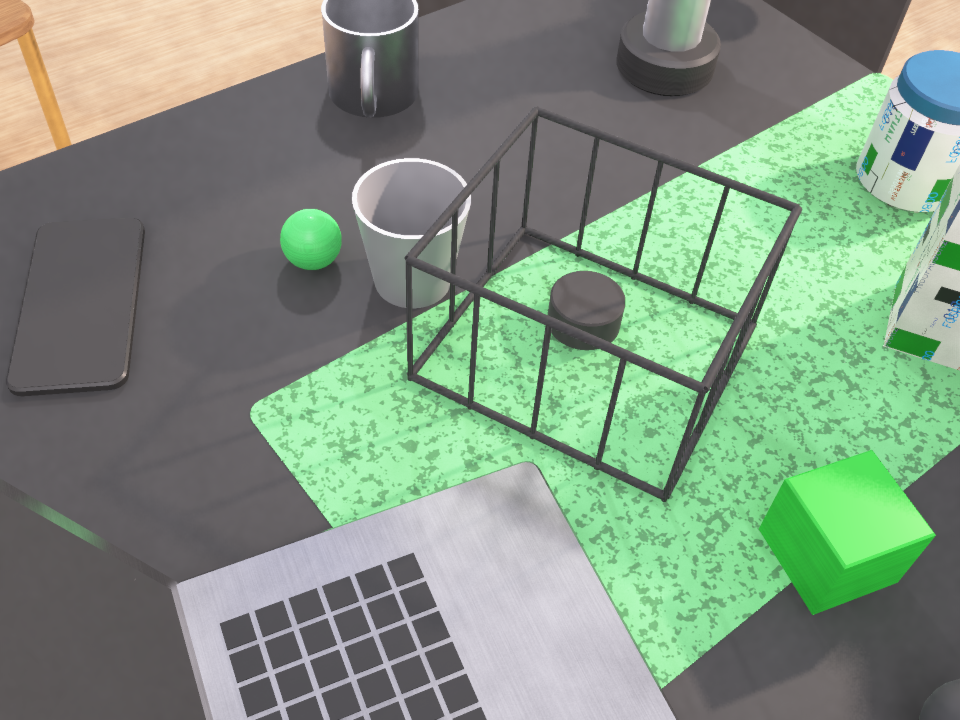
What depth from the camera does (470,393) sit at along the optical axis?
63.7 cm

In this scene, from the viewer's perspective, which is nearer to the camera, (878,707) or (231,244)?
(878,707)

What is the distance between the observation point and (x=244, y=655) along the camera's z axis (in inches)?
20.79

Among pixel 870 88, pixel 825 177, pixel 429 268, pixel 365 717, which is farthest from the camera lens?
pixel 870 88

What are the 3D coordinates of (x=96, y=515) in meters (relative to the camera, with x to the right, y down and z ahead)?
(-0.225, 0.091, 0.591)

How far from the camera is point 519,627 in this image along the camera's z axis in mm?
546

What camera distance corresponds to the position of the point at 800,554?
564 mm

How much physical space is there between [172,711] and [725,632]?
0.968ft

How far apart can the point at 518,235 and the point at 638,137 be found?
164mm

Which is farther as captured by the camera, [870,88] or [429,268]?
[870,88]

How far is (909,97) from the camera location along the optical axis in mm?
730

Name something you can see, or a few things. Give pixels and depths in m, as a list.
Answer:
- ball (310, 239): 0.690 m
- mug (371, 55): 0.773 m

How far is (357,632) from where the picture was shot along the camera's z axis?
1.768ft

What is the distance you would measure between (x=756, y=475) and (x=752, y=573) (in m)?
0.069

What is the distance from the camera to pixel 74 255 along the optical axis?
70.9 cm

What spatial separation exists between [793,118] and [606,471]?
0.408m

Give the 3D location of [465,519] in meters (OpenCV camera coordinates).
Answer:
(-0.008, 0.093, 0.586)

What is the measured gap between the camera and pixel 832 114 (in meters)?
0.863
